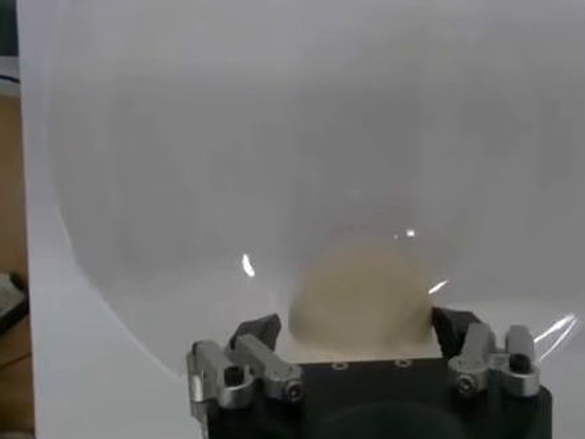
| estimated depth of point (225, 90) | 24.8 centimetres. |
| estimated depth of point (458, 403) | 13.4 centimetres. |
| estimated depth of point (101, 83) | 24.9 centimetres. |
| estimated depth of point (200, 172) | 25.2 centimetres. |
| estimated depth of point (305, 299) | 23.3 centimetres. |
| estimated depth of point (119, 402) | 26.6 centimetres. |
